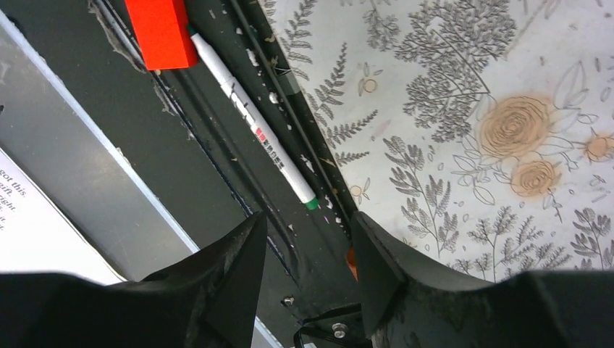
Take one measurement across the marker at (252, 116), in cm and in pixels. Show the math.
Physical size: about 13.5 cm
Endpoints: (188, 25), (316, 207)
Size in pixels = sqrt((316 - 188)^2 + (207 - 25)^2) = 223 px
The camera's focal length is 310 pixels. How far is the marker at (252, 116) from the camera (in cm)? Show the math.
Depth = focal length * physical size / size in pixels = 310 * 13.5 / 223 = 18.8 cm
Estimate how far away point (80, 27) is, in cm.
17.8
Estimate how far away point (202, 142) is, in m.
0.21
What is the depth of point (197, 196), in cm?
23.2
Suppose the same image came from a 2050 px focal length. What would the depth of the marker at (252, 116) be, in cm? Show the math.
Depth = focal length * physical size / size in pixels = 2050 * 13.5 / 223 = 124.1 cm
